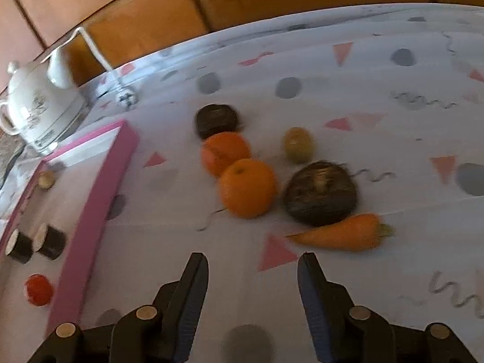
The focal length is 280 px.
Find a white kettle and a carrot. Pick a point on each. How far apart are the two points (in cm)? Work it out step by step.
White kettle: at (44, 103), depth ≈ 37.3 cm
Carrot: at (360, 232), depth ≈ 14.2 cm
Offset across the image ≈ 45.5 cm
Depth offset = 37.3 − 14.2 = 23.1 cm
Straight-line distance = √(offset across the image² + depth offset²) = √(45.5² + 23.1²) = 51.0 cm
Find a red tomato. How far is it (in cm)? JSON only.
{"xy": [38, 289], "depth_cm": 17.7}
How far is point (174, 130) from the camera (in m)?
0.295
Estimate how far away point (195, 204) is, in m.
0.216
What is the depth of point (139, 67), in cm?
43.9
